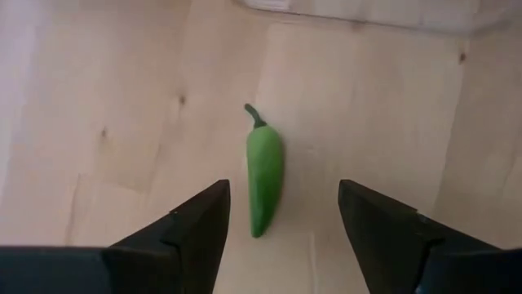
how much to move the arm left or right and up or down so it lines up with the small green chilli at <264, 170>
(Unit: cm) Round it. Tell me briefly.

Translate 1 centimetre to the left and 0 centimetres up.

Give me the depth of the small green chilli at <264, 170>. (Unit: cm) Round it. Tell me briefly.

I'd say 13 centimetres.

